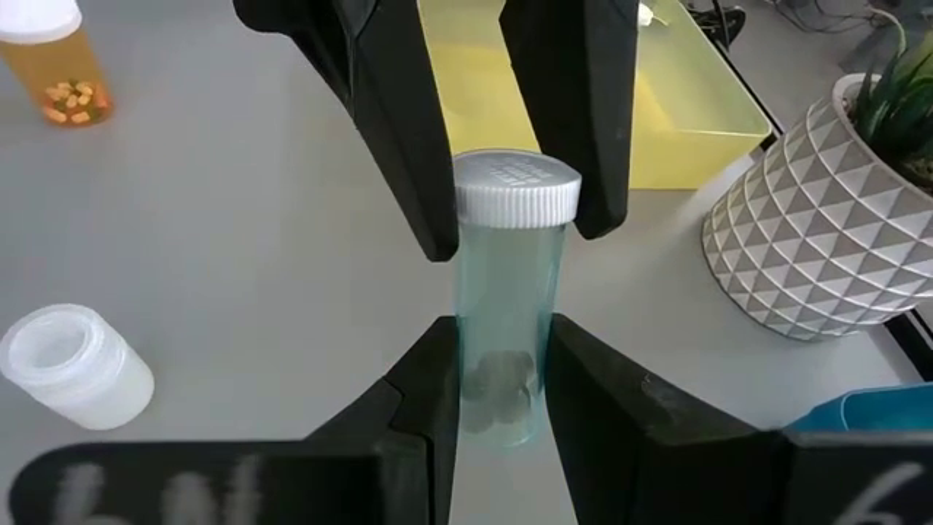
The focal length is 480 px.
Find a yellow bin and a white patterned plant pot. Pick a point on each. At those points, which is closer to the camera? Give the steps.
Yellow bin: pixel (694, 136), depth ~ 32.2 cm
White patterned plant pot: pixel (818, 226), depth ~ 26.7 cm
Comparison: 26.7 < 32.2
Closer to the camera: white patterned plant pot
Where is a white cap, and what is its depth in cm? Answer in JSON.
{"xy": [516, 184], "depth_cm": 7.8}
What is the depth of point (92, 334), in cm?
17.0
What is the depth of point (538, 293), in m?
0.091
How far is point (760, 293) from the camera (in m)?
0.310
